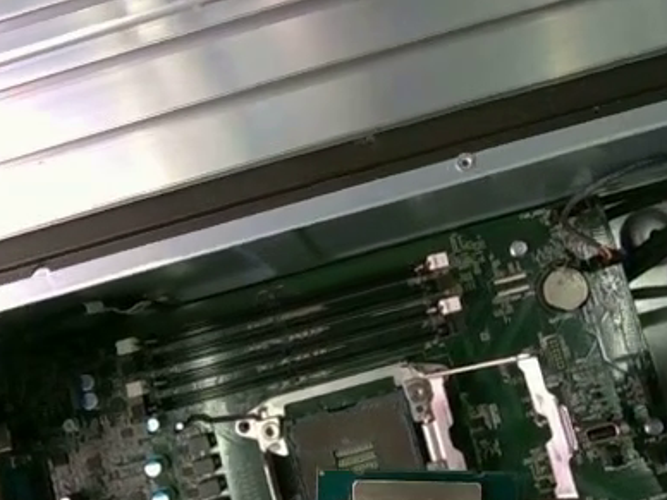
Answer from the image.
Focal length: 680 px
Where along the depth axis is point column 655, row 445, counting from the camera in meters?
around 0.303 m

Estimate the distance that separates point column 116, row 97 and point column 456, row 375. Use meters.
around 0.233 m

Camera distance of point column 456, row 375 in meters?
around 0.314 m

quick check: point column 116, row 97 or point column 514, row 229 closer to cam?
point column 514, row 229

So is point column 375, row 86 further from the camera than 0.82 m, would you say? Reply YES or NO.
NO

